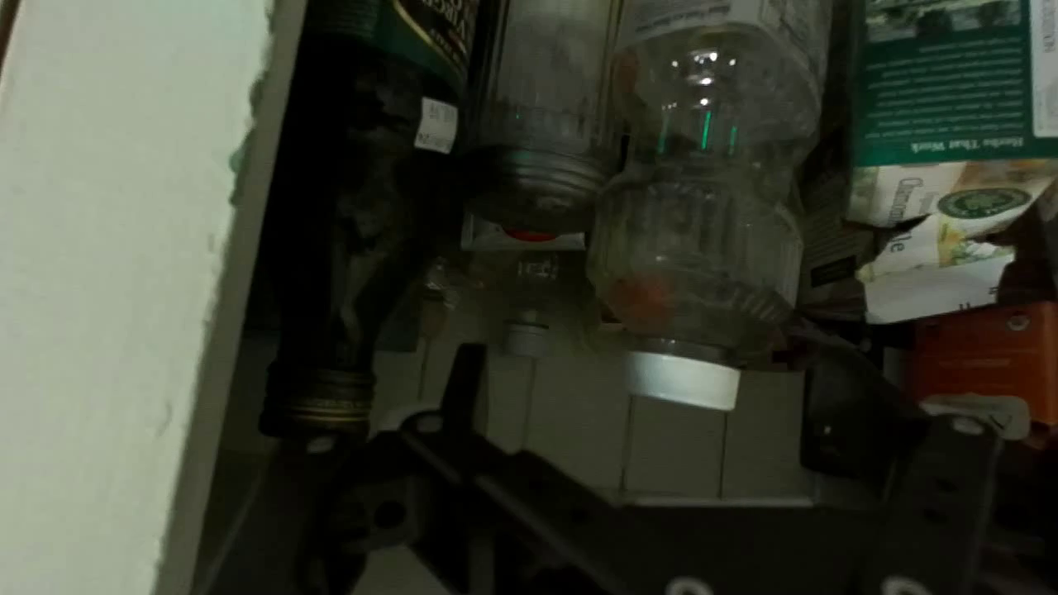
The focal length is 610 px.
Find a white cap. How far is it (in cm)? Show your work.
Position in the image: (674, 378)
Edge pixels: (626, 370), (737, 390)
Span in pixels = √((737 - 626)² + (390 - 370)²) = 113 px
True span ≈ 3.7 cm
Depth = focal length · true span / span in pixels = 610 · 3.7 / 113 = 20.0 cm
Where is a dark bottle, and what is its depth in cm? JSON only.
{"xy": [383, 52], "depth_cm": 20.0}
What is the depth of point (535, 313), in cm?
43.1
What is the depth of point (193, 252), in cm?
11.8
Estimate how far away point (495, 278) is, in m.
0.391
